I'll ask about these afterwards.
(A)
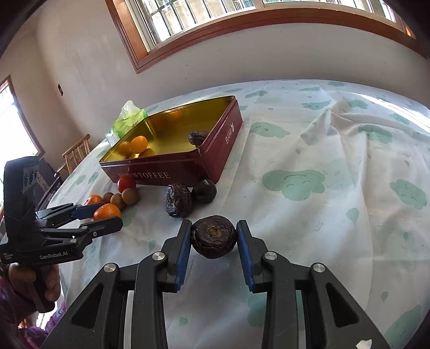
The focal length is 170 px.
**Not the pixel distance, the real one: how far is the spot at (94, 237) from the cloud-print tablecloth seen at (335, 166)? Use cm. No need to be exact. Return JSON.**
{"result_cm": 28}

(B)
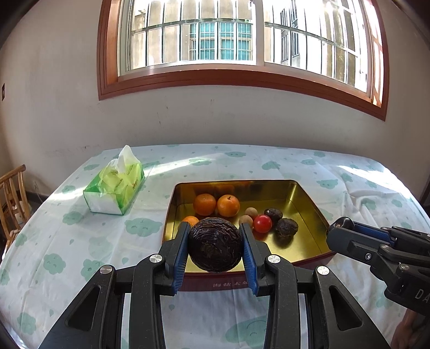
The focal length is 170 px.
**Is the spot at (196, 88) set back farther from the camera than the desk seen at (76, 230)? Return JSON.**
{"result": true}

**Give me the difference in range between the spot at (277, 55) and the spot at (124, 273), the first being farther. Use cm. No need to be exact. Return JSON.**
{"result_cm": 62}

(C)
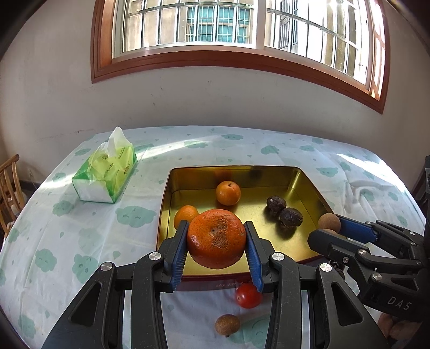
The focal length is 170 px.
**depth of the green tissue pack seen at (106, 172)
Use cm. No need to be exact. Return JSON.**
{"result_cm": 24}

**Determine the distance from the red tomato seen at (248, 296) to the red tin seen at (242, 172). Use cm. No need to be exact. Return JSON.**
{"result_cm": 20}

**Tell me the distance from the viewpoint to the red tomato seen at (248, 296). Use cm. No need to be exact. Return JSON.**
{"result_cm": 14}

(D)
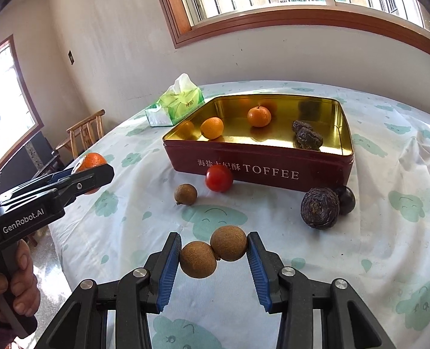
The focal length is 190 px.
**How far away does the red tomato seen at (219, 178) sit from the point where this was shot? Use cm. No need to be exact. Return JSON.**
{"result_cm": 20}

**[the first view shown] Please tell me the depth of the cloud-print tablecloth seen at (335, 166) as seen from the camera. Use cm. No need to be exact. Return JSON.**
{"result_cm": 15}

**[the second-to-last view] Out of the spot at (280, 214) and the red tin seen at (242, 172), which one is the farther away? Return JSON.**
{"result": "red tin seen at (242, 172)"}

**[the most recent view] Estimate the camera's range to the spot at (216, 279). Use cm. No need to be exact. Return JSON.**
{"result_cm": 13}

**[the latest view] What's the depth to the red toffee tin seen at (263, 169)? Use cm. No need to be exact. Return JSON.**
{"result_cm": 19}

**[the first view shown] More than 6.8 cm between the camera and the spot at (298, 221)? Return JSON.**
{"result": true}

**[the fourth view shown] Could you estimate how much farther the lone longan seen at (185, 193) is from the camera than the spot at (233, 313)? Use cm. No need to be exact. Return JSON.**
{"result_cm": 9}

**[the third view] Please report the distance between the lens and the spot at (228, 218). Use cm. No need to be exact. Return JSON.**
{"result_cm": 10}

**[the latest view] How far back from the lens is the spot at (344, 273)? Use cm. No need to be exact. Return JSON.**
{"result_cm": 10}

